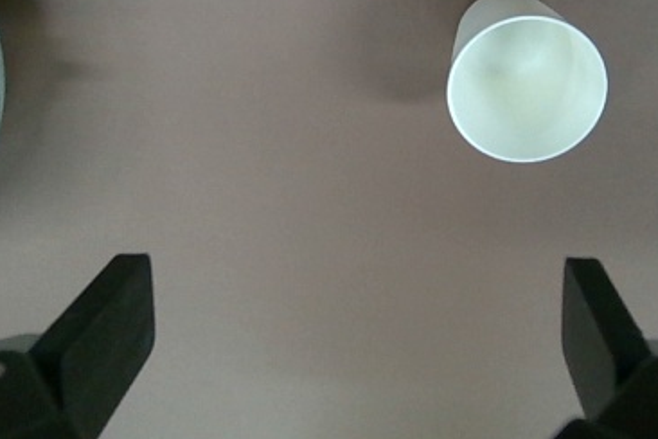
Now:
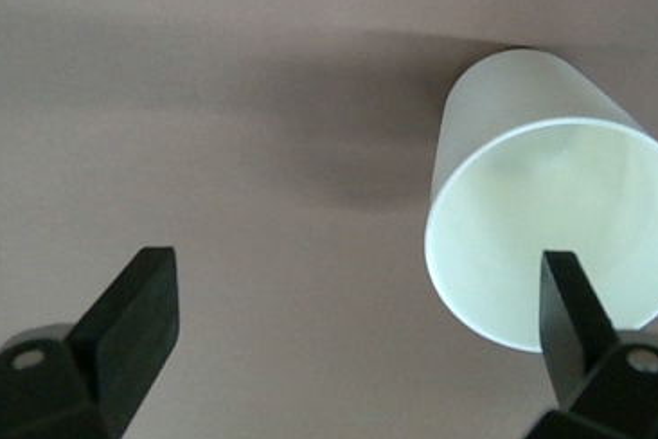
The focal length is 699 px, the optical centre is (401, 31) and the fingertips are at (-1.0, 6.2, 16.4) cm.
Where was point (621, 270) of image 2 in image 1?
[564, 122]
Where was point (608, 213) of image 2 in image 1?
[560, 94]
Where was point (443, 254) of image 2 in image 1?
[456, 108]
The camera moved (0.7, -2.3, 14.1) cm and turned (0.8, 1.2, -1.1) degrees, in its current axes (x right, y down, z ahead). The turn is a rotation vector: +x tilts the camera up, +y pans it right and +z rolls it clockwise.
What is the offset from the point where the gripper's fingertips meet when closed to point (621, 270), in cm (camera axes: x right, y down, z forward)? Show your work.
Same point in image 1: (564, 122)
Lens distortion: small
Without the rotation = (564, 122) rotated by (-0.8, -1.2, 1.1) degrees = (547, 134)
Shift in y = 134 - 270 = -136 px
Pixels from centre = 134 - 31 = 103 px
Depth = (focal length * move down - pixels from centre * move ahead) / shift = (699 * (-2.3) - 103 * 14.1) / (-136) = (-1607.7 - 1452.3) / (-136) = -3060 / (-136) = 22.5 cm
Right of the camera = (x - centre x) * depth / focal length = (621 - 401) * 22.5 / 699 = 7.1 cm
Down from the camera = (y - centre y) * depth / focal length = (270 - 31) * 22.5 / 699 = 7.7 cm
From the fingertips = (right, down, depth) - fingertips = (7.1, 7.7, 22.5) - (-1.0, 6.2, 16.4) = (8.1, 1.5, 6.1) cm
If I closed now, would that point be between the fingertips? no
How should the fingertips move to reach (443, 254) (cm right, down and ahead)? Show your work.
Same point in image 1: (456, 108)
Lens distortion: small
Without the rotation = (456, 108) rotated by (-0.8, -1.2, 1.1) degrees = (440, 119)
Shift in y = 119 - 254 = -135 px
Pixels from centre = 119 - 31 = 88 px
Depth = (focal length * move down - pixels from centre * move ahead) / shift = (699 * (-2.3) - 88 * 14.1) / (-135) = (-1607.7 - 1240.8) / (-135) = -2848.5 / (-135) = 21.1 cm
Right of the camera = (x - centre x) * depth / focal length = (443 - 401) * 21.1 / 699 = 1.3 cm
Down from the camera = (y - centre y) * depth / focal length = (254 - 31) * 21.1 / 699 = 6.7 cm
From the fingertips = (right, down, depth) - fingertips = (1.3, 6.7, 21.1) - (-1.0, 6.2, 16.4) = (2.3, 0.5, 4.7) cm
If I closed now, would that point be between the fingertips? no
